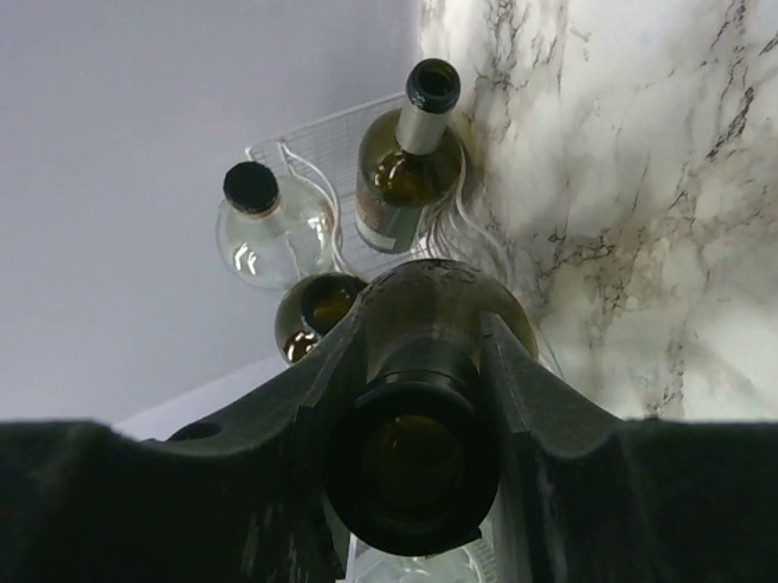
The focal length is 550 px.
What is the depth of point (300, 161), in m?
0.399
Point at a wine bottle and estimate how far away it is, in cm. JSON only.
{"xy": [409, 156], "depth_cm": 35.3}
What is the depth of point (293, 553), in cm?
7.3
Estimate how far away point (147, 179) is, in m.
0.467
